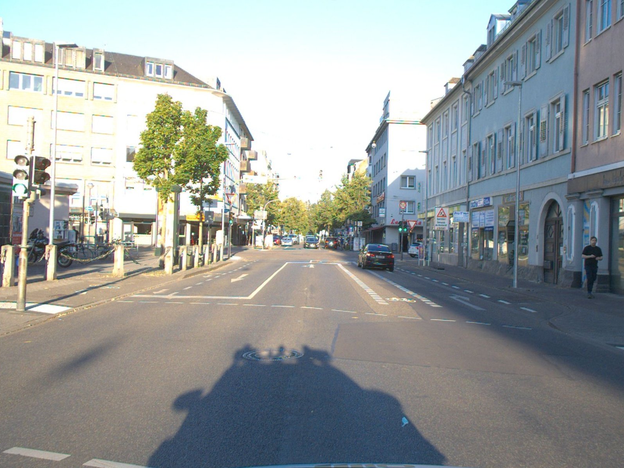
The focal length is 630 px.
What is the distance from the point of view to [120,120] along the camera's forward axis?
65.1 meters

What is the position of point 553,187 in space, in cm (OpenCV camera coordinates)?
(957, -177, 2470)

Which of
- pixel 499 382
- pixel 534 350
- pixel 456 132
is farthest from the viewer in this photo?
pixel 456 132

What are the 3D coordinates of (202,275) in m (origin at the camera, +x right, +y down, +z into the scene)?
(-4.61, 1.66, 26.72)

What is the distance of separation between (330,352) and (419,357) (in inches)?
45.3

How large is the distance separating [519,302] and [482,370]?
418 inches

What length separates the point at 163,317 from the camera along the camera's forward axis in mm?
12028

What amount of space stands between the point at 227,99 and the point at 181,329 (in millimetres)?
63735

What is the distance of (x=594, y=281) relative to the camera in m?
18.7

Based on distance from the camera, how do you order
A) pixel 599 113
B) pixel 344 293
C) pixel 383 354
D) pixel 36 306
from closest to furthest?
pixel 383 354 < pixel 36 306 < pixel 344 293 < pixel 599 113

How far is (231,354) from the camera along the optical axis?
26.5 ft

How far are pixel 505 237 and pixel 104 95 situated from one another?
154ft

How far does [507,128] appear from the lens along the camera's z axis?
31.2 metres

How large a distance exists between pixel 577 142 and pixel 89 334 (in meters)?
18.6

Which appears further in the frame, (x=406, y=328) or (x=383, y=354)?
(x=406, y=328)

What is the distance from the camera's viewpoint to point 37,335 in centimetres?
1009

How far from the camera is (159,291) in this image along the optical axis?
18369mm

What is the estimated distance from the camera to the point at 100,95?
2539 inches

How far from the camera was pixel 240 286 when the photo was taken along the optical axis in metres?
19.4

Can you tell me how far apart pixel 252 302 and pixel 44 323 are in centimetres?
463

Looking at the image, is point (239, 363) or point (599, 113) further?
point (599, 113)

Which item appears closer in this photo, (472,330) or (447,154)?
(472,330)

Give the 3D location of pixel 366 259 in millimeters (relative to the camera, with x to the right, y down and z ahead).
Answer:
(3037, 1369, 34805)
